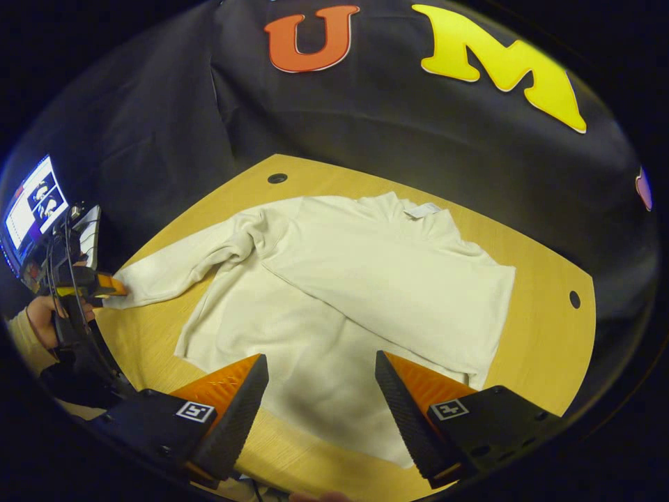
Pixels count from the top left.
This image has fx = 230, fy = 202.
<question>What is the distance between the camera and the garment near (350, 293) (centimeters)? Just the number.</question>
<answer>31.6</answer>
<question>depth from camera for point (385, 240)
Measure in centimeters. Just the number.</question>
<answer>40.0</answer>
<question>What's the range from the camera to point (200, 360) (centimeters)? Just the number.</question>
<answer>24.5</answer>
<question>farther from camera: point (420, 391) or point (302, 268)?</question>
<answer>point (302, 268)</answer>
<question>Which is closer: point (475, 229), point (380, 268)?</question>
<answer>point (380, 268)</answer>
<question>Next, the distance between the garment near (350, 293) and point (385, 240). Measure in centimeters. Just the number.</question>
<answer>14.2</answer>
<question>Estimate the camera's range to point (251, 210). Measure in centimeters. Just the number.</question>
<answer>44.2</answer>
